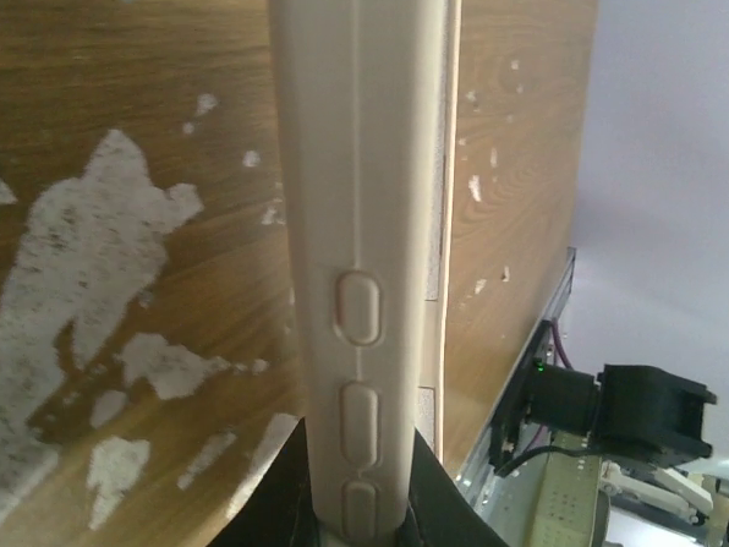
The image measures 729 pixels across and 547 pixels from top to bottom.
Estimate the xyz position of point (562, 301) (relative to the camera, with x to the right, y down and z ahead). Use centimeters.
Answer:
(28.2, 4.0, 68.9)

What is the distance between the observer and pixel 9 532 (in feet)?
0.263

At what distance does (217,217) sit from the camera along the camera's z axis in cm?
10.9

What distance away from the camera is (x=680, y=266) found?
2.179 feet

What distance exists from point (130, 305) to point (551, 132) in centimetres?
41.8

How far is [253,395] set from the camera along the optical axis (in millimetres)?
131

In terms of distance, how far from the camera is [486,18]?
0.239 meters

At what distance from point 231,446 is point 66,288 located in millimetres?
65

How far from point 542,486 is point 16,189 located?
2.878 feet

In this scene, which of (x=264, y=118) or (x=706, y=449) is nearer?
(x=264, y=118)

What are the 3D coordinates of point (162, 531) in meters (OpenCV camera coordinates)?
(-0.047, 0.060, 0.110)

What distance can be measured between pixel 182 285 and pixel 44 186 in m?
0.035

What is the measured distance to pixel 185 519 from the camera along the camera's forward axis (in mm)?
116

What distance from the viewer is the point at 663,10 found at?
56.2 cm

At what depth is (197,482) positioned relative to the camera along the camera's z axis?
0.385ft

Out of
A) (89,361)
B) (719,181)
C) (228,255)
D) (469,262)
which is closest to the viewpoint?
(89,361)

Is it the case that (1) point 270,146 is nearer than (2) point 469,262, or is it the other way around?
(1) point 270,146

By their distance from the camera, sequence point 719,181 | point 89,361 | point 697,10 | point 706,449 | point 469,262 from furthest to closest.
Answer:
point 719,181
point 697,10
point 706,449
point 469,262
point 89,361

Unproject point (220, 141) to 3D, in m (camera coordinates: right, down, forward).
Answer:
(-0.032, -0.029, 0.106)

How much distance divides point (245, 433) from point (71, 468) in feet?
0.161

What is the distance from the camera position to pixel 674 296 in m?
0.683

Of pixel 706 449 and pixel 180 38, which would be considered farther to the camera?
pixel 706 449
